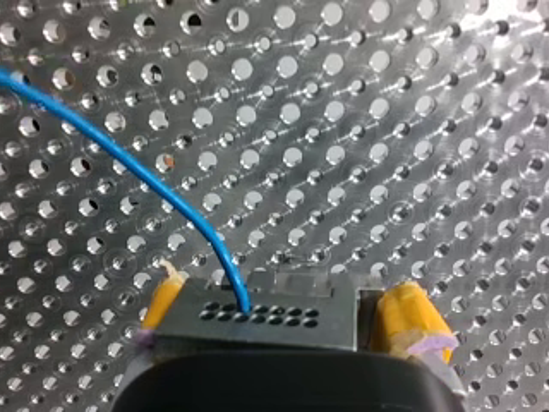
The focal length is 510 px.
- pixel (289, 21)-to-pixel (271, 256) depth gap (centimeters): 3.4
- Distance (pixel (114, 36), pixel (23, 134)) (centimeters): 6.4
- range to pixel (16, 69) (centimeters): 23.5
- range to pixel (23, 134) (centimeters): 24.3
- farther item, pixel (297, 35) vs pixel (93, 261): pixel (93, 261)
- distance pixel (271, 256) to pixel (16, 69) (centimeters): 14.4
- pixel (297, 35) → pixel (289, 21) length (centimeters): 0.7
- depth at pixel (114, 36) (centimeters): 22.8
